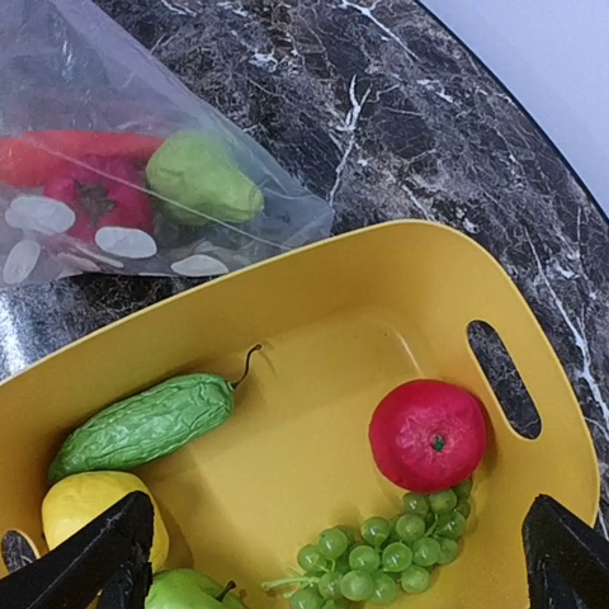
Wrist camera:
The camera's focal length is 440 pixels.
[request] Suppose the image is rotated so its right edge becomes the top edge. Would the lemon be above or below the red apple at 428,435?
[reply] below
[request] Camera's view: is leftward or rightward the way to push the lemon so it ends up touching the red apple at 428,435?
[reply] rightward
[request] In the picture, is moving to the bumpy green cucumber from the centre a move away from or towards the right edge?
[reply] away from
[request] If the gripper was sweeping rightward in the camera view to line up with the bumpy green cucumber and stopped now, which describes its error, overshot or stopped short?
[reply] overshot
